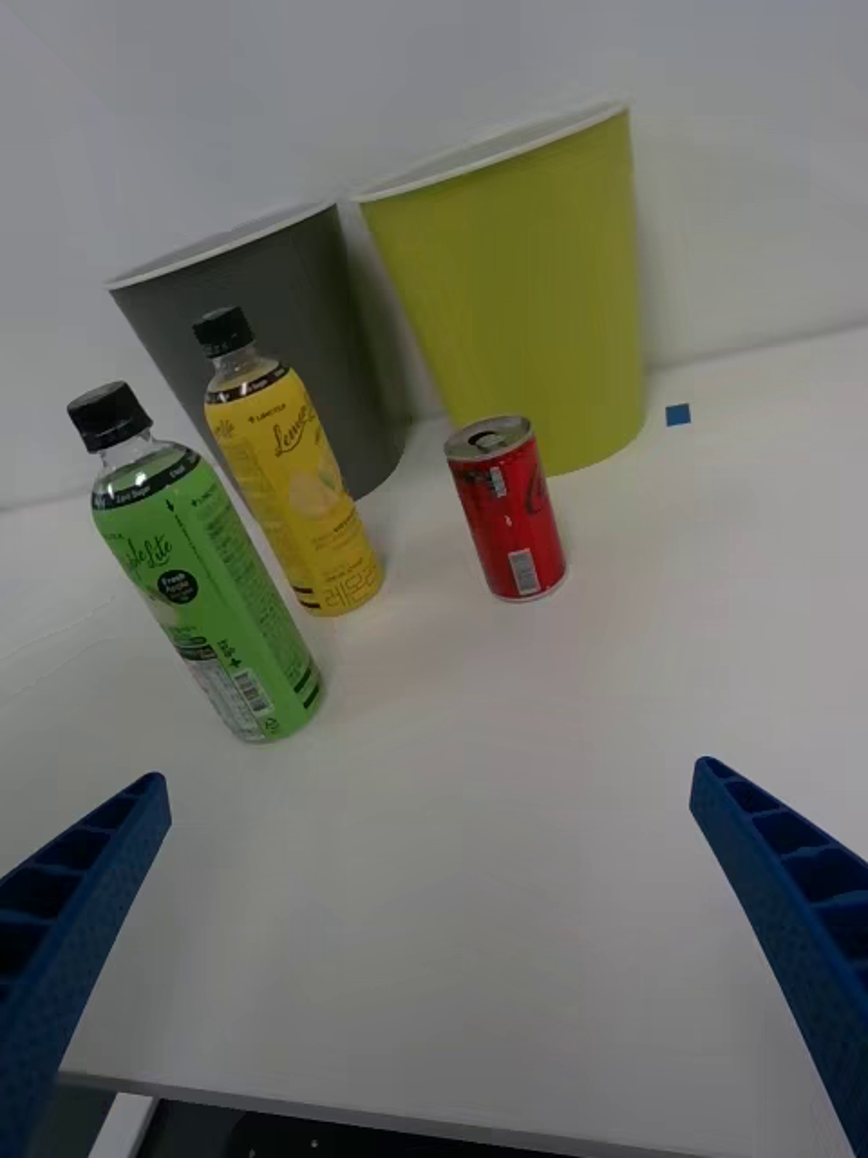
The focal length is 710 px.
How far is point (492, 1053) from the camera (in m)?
0.24
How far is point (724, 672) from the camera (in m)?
0.35
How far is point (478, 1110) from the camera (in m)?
0.23
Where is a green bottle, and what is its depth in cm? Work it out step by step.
Location: (201, 588)
Opposite edges: (96, 389), (286, 737)
Size in the image = √((286 - 96)² + (737 - 389)²) = 396 px
Actual size ≈ 20.8 cm
Depth = focal length × actual size / size in the image = 710 × 20.8 / 396 = 37.3 cm
